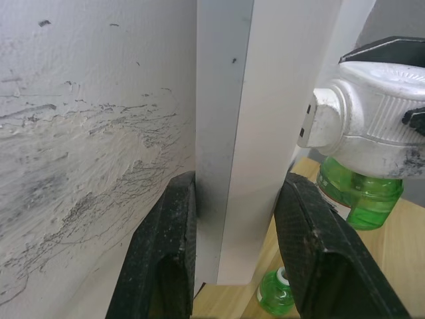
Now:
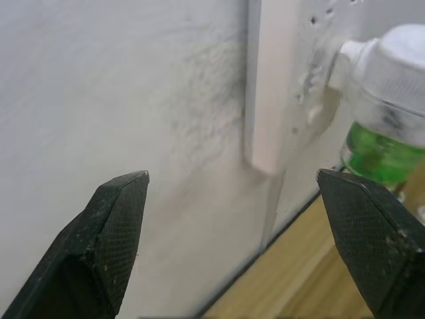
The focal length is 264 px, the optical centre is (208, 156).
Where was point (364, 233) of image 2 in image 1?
on the gripper
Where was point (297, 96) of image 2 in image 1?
moved
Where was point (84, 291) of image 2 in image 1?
on the gripper
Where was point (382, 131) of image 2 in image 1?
moved
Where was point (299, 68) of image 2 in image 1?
moved
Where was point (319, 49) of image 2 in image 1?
moved
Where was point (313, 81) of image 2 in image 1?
moved
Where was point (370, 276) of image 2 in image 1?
on the gripper
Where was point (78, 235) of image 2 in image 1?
on the gripper
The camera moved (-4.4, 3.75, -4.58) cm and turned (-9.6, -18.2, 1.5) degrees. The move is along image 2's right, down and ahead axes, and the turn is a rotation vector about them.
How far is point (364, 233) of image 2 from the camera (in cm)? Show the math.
In image 1: it moves with the camera, so can't triangulate
Depth by eye ≈ 7.1 cm
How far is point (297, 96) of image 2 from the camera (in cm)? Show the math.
In image 1: it moved, so can't triangulate
Depth by eye ≈ 14.3 cm
